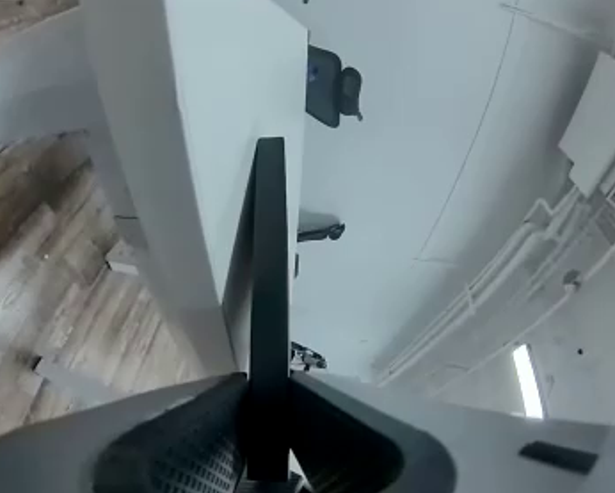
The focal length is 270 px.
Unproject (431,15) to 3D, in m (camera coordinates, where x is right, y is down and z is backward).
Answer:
(0.877, -1.519, -1.401)

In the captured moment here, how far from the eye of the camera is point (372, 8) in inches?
56.45

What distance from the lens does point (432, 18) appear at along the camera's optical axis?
1413 mm

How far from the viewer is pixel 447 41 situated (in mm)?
1487

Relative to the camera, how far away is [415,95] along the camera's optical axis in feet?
5.731

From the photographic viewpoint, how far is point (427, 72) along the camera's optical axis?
1.634 metres

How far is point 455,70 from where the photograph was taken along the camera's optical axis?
5.230 feet

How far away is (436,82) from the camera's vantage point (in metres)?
1.669

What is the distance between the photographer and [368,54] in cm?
161.7

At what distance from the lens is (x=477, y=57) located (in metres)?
1.509

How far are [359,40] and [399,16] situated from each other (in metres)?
0.313

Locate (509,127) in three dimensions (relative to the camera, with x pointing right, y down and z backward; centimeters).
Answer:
(158.3, -89.4, -176.2)

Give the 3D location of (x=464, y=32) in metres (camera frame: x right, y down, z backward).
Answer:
(1.117, -1.420, -1.427)
